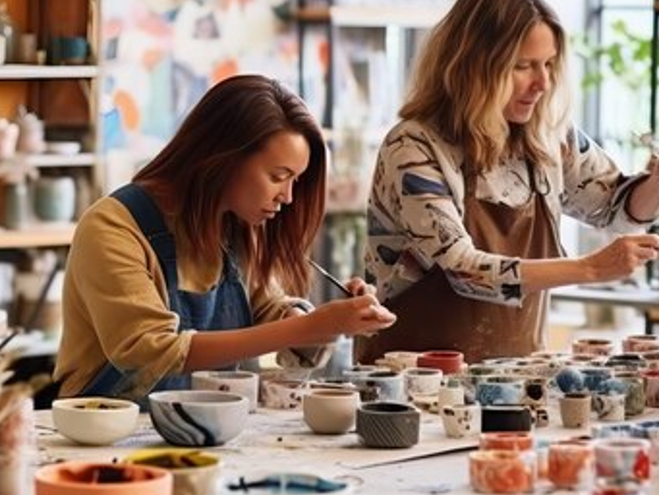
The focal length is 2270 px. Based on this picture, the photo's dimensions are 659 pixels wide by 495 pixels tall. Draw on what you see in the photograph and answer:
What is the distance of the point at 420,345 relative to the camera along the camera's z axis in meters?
5.11

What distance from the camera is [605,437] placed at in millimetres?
3852

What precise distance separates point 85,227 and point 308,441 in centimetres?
67

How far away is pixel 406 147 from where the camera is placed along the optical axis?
5033 millimetres

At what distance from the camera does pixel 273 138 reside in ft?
14.2

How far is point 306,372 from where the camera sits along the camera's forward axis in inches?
172

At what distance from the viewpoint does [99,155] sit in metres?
8.67

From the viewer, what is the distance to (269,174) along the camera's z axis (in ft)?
14.2

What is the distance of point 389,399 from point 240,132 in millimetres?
581

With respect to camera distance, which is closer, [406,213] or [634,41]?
[406,213]

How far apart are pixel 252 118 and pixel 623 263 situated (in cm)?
101

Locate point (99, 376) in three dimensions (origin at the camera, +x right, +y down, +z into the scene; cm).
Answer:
(-44, 25, 433)

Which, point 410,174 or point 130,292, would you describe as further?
point 410,174

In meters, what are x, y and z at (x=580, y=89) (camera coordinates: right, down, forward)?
(1.09, -0.68, 9.86)

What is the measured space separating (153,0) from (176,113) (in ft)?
1.53

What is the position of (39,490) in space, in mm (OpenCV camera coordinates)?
(-406, 340, 3165)

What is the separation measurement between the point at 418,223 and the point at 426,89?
34 cm

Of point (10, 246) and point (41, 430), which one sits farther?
point (10, 246)

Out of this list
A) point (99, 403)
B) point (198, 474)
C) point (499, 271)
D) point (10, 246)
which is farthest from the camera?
point (10, 246)

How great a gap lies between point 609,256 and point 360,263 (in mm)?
4632

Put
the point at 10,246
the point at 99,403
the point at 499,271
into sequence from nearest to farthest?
the point at 99,403 → the point at 499,271 → the point at 10,246

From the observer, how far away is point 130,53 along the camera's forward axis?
9.06 m

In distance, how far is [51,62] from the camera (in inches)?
336
